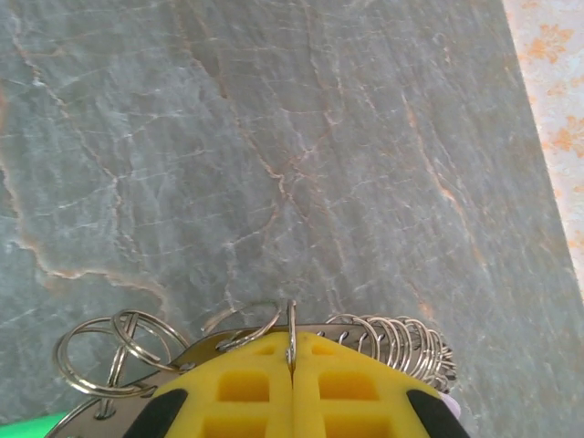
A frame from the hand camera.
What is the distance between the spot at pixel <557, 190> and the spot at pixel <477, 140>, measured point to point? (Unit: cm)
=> 21.3 cm
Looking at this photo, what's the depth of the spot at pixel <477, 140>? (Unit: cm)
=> 38.2 cm
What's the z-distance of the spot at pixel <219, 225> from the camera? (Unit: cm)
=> 18.3 cm
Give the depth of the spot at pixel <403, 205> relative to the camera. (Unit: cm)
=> 27.9 cm
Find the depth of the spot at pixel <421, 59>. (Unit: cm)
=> 34.8 cm
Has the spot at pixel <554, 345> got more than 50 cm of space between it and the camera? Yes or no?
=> No
